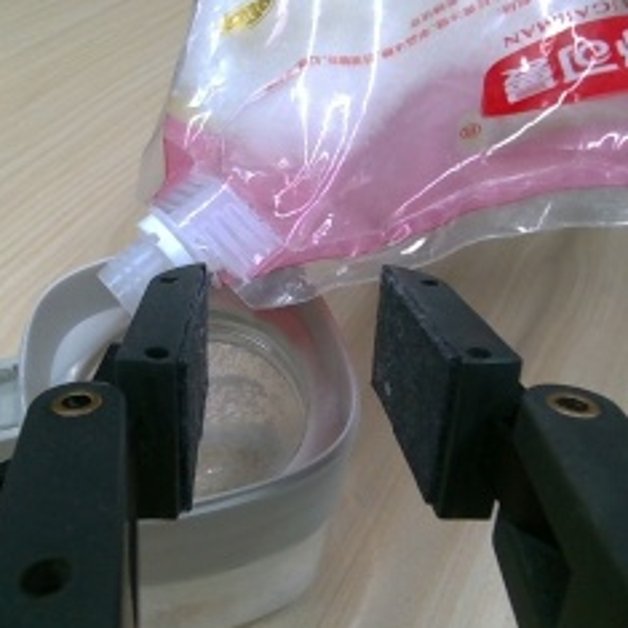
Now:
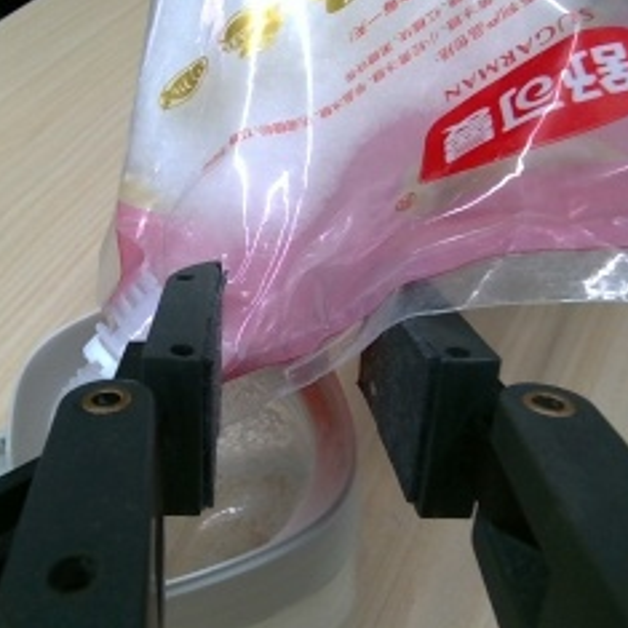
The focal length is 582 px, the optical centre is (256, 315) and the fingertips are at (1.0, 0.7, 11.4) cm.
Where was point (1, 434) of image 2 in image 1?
[14, 360]
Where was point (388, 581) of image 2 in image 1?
[361, 535]
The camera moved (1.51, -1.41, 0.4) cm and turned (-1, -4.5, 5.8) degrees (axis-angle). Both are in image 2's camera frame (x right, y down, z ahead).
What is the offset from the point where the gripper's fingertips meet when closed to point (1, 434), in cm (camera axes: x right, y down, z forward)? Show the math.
In image 1: (14, 360)
Lens distortion: small
Corrected for the turn = (14, 360) rotated by (1, 4.5, -5.8) degrees = (71, 370)
Disparity in x = 71 - 1 = 70 px
Pixels from centre = 71 - 256 = -185 px
Depth = (focal length * move right - pixels from centre * move ahead) / disparity = (582 * 1.51 - (-185) * 0.4) / 70 = (878.82 - (-74)) / 70 = 952.82 / 70 = 13.6 cm
Right of the camera = (x - centre x) * depth / focal length = (1 - 256) * 13.6 / 582 = -6.0 cm
Down from the camera = (y - centre y) * depth / focal length = (434 - 315) * 13.6 / 582 = 2.8 cm
Offset = (right, down, depth) - fingertips = (-6.0, 2.8, 13.6) - (1.0, 0.7, 11.4) = (-7.0, 2.1, 2.2) cm
Would the fingertips close on that exact spot? no
